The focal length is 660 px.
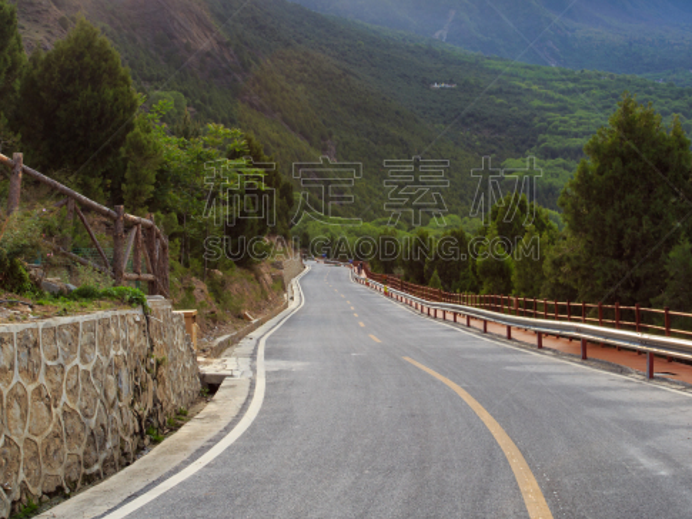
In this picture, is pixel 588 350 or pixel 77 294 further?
pixel 588 350

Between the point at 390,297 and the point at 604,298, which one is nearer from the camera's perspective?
the point at 604,298

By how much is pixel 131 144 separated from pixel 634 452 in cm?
1932

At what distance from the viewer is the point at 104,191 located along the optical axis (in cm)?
2109

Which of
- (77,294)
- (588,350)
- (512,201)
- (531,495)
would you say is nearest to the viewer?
(531,495)

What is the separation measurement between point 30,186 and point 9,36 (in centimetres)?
935

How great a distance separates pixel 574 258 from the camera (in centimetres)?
2104

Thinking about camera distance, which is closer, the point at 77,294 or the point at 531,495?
the point at 531,495

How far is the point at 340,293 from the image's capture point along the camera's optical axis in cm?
5798

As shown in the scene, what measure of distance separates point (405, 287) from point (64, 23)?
36.2 meters

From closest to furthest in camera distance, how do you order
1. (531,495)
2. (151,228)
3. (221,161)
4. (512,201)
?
(531,495) → (151,228) → (221,161) → (512,201)

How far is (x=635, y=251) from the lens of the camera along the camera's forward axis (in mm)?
19808

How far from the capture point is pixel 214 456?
6.37 metres

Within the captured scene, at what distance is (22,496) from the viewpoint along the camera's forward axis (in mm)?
4799

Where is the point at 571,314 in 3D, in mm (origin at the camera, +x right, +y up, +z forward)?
(7530, -1809, 22030)

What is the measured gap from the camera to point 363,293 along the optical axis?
60.3 m

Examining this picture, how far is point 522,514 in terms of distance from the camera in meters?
4.48

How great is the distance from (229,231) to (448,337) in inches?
793

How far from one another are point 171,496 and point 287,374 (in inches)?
289

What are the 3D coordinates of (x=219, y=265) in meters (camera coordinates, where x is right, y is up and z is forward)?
(-6.25, -0.26, 33.15)

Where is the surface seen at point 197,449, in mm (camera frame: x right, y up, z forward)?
(-1445, -1849, 6702)

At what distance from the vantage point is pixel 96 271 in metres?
9.48

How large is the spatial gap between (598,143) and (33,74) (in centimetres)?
1808
